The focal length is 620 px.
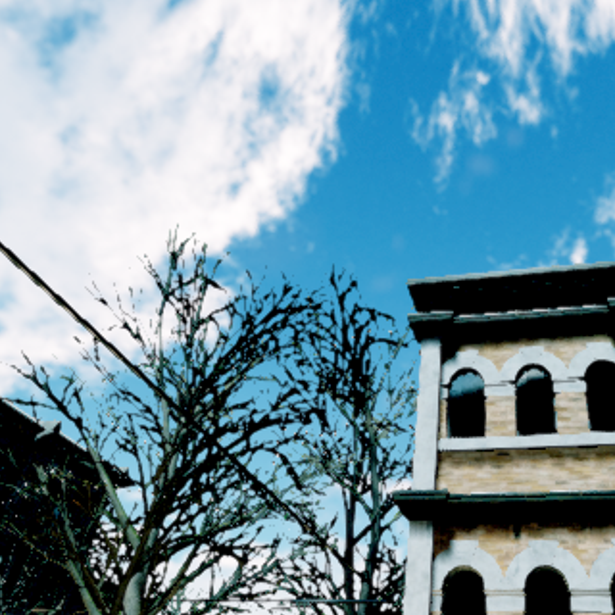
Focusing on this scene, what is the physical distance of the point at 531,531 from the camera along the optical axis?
7216mm

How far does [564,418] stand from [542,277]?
230cm

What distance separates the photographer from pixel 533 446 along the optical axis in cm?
775

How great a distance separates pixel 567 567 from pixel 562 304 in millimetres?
3870

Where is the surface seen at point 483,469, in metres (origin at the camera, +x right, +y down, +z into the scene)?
(2.37, 2.18, 7.91)

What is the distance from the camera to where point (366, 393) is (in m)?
19.4

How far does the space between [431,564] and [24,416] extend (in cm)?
2407

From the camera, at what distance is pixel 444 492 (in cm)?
756

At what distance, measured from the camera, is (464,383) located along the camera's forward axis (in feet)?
29.4

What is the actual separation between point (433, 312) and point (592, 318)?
2.41 m

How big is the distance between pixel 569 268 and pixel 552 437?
106 inches

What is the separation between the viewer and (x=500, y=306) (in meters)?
9.33

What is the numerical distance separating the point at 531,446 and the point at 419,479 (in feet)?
5.05

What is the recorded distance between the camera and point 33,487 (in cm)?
790

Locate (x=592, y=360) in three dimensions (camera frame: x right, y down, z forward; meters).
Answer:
(4.10, 0.78, 8.20)

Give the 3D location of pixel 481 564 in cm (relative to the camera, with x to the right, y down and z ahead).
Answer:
(213, 313, 722)

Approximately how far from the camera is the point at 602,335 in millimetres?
8388

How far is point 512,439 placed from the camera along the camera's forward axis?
7.92 m
